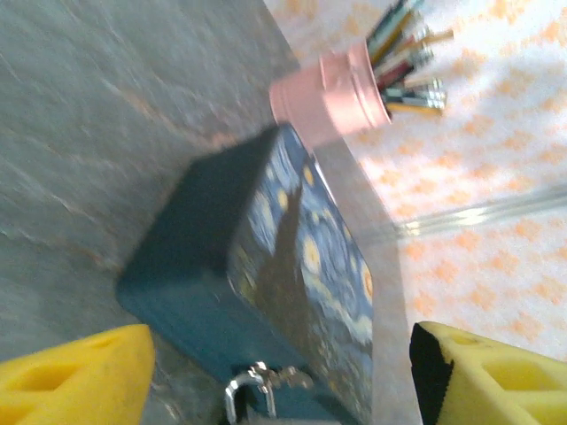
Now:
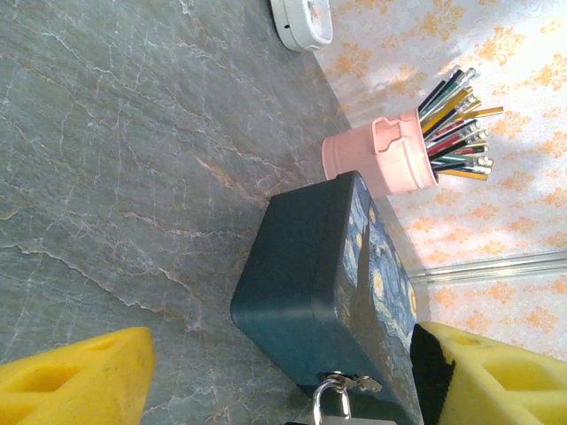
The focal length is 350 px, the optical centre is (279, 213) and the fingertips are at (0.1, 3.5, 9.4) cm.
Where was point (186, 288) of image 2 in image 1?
[92, 220]
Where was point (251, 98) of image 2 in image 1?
[176, 25]
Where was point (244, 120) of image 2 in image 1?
[167, 47]
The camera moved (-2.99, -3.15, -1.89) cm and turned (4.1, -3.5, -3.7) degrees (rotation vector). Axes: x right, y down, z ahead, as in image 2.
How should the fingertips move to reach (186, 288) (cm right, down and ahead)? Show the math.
Same point in image 1: (92, 220)
Lens distortion: small
Without the rotation = (92, 220) rotated by (-4.1, 3.5, 3.7) degrees = (117, 233)
Disparity in x = 117 − 186 = -69 px
Pixels from centre = 117 − 279 = -162 px
Depth = (focal length × move right − pixels from centre × move ahead) / disparity = (350 × (-2.99) − (-162) × (-1.89)) / (-69) = (-1046.5 − 306.18) / (-69) = -1352.68 / (-69) = 19.6 cm
Right of the camera = (x − centre x) × depth / focal length = (186 − 279) × 19.6 / 350 = -5.2 cm
Down from the camera = (y − centre y) × depth / focal length = (288 − 213) × 19.6 / 350 = 4.2 cm
From the fingertips = (right, down, depth) − fingertips = (-5.2, 4.2, 19.6) − (0.1, 3.5, 9.4) = (-5.3, 0.7, 10.2) cm
Between the fingers? no
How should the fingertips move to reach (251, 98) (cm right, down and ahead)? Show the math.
Same point in image 1: (176, 25)
Lens distortion: small
Without the rotation = (176, 25) rotated by (-4.1, 3.5, 3.7) degrees = (213, 53)
Disparity in y = 53 − 98 = -45 px
Pixels from centre = 53 − 213 = -160 px
Depth = (focal length × move down − pixels from centre × move ahead) / disparity = (350 × (-3.15) − (-160) × (-1.89)) / (-45) = (-1102.5 − 302.4) / (-45) = -1404.9 / (-45) = 31.2 cm
Right of the camera = (x − centre x) × depth / focal length = (251 − 279) × 31.2 / 350 = -2.5 cm
Down from the camera = (y − centre y) × depth / focal length = (98 − 213) × 31.2 / 350 = -10.3 cm
From the fingertips = (right, down, depth) − fingertips = (-2.5, -10.3, 31.2) − (0.1, 3.5, 9.4) = (-2.6, -13.8, 21.8) cm
Between the fingers? no
